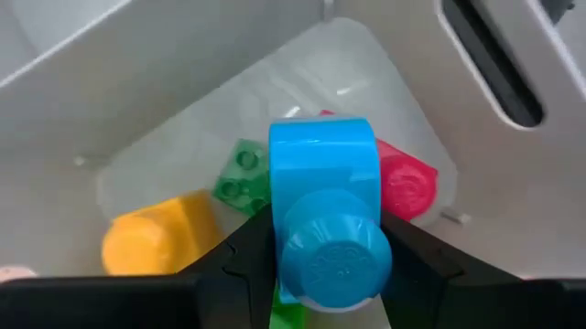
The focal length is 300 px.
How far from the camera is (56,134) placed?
114 millimetres

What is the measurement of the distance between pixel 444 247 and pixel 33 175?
156 mm

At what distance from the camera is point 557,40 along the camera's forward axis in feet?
0.264

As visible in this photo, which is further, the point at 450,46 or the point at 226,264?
the point at 450,46

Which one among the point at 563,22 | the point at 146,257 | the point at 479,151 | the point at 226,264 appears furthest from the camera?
the point at 563,22

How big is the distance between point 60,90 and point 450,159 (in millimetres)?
170

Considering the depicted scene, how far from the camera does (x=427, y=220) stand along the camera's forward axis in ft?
0.506

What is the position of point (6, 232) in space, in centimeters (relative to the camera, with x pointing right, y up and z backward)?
(-11.0, -2.5, -11.2)

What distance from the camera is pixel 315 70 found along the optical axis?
159 millimetres

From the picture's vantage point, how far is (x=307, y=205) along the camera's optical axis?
3.22 inches

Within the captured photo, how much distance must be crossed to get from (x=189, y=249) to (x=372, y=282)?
3.05 inches

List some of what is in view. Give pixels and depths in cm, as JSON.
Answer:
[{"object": "yellow brick", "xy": [150, 239], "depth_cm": 10.7}, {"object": "blue brick", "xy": [322, 206], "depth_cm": 7.9}, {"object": "green brick", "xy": [240, 178], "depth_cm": 14.2}, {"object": "red brick", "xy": [408, 183], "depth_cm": 12.2}]

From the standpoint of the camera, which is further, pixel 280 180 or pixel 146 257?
pixel 146 257

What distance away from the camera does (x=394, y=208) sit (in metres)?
0.122

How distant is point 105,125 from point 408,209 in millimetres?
136

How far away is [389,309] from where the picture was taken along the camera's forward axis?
84mm

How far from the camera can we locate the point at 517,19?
0.085 metres

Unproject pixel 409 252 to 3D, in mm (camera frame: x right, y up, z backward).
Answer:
(28, -21, -71)
